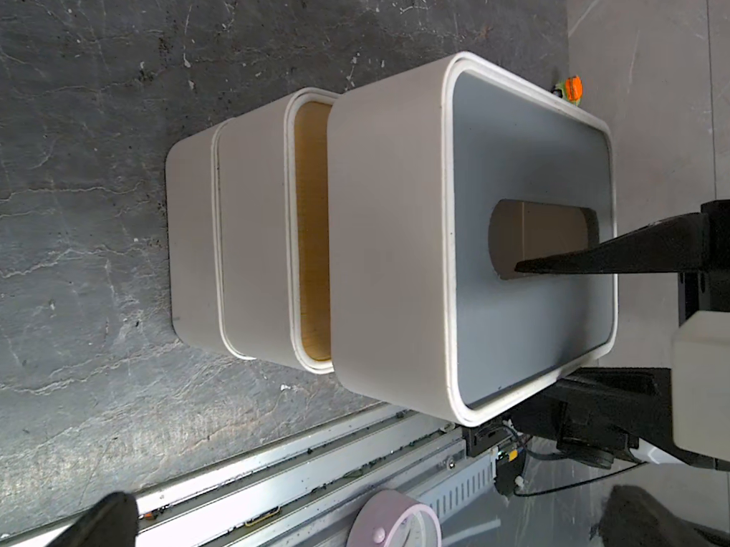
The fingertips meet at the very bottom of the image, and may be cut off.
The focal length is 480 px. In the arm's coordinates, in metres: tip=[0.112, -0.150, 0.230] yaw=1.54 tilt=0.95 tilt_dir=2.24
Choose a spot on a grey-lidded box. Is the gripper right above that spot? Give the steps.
Grey-lidded box: at (394, 239)
Spot straight below the gripper: (56, 379)
Offset right in the image ≈ 0.053 m
Offset up in the image ≈ 0.060 m
Image right, in the arm's axes = (cos(yaw), sin(yaw)) = (cos(1.54), sin(1.54)) = (0.031, 1.000)
Image up, in the arm's axes = (-sin(yaw), cos(yaw)) = (-1.000, 0.031)
Move = offset right × image right + offset up × image up = 0.053 × (0.031, 1.000) + 0.060 × (-1.000, 0.031) = (-0.058, 0.055) m
Goal = tip + move = (0.112, -0.150) + (-0.058, 0.055) = (0.054, -0.095) m
Distance to move = √((-0.058)² + 0.055²) = 0.080 m
Lined up (within 0.02 m)? 0.080 ≥ 0.02, so no
